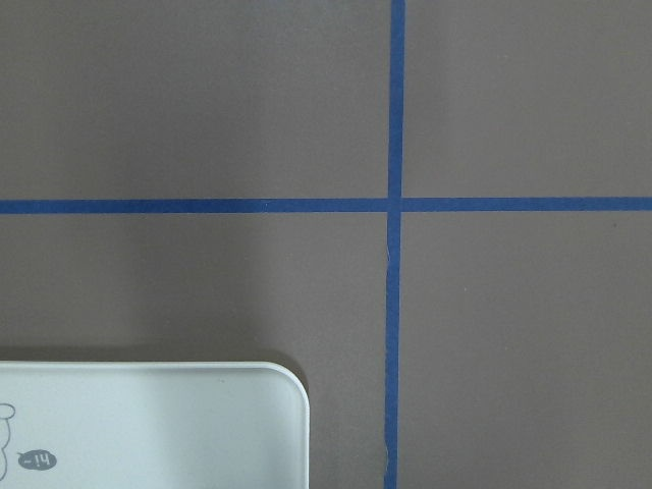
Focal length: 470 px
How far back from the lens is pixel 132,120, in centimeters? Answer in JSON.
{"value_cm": 33.1}
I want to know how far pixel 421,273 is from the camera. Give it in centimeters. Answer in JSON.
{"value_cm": 34.7}
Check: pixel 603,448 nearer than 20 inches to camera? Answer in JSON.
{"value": true}
